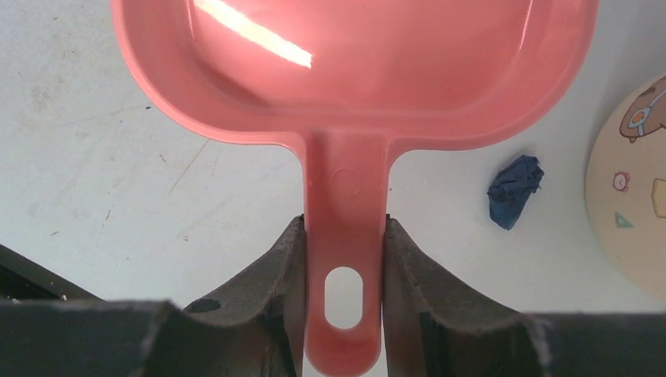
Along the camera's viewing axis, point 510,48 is 5.4 in out.
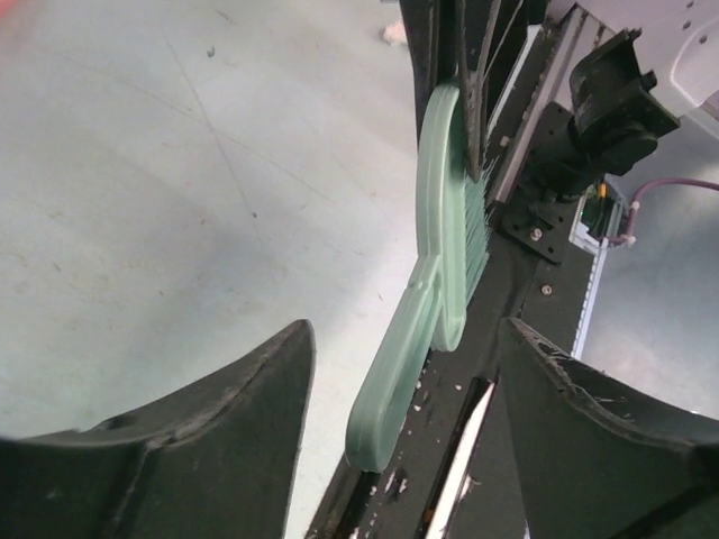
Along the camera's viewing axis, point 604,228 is 18.9 in out.
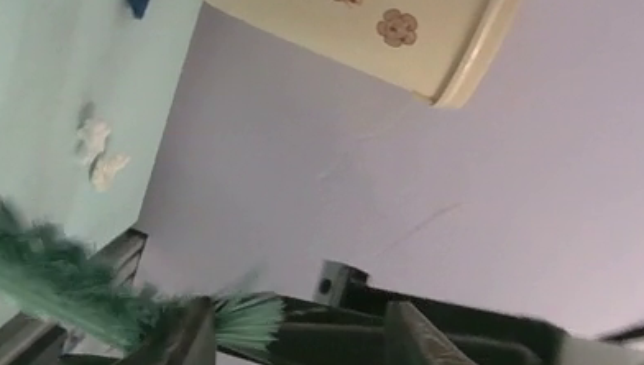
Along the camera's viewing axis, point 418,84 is 22.1 in out.
